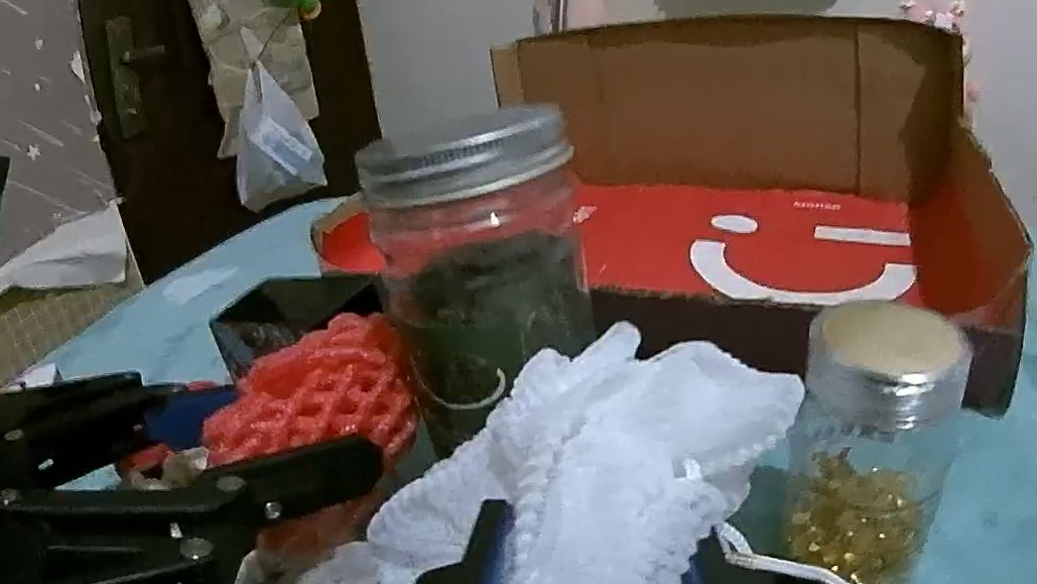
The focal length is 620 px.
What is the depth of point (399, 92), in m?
1.507
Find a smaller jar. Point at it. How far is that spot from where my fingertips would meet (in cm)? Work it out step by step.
Where the fingertips would meet: pixel (596, 533), depth ≈ 12.9 cm
Smaller jar: pixel (469, 201), depth ≈ 13.5 cm
Forward = object depth - fingertip depth = 13.5 - 12.9 = 0.6 cm
Right of the fingertips ≈ -2.9 cm
Down from the fingertips ≈ -7.3 cm
Distance = sqrt(forward^2 + right^2 + down^2) = sqrt(0.6^2 + (-2.9)^2 + (-7.3)^2) = 7.9 cm
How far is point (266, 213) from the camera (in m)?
1.276
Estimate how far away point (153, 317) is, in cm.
42.5
